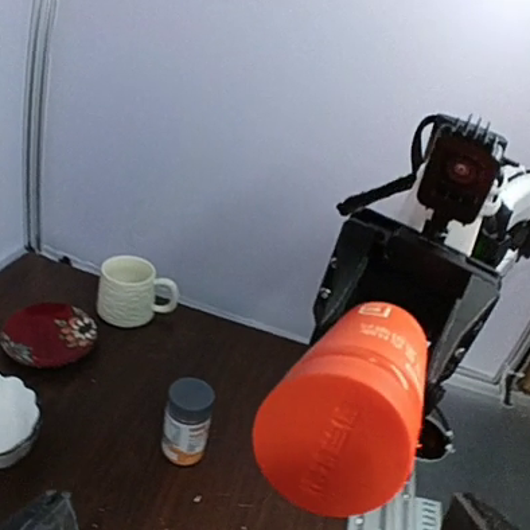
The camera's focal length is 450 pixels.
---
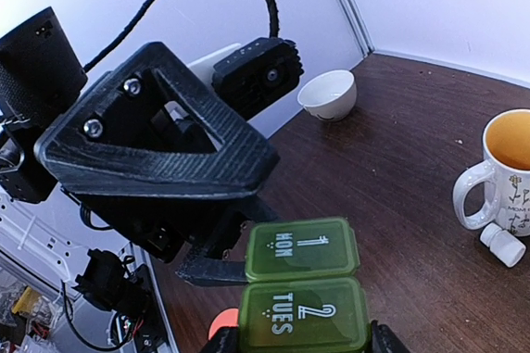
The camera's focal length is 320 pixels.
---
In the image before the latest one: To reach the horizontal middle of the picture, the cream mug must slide right.
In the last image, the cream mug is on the right.
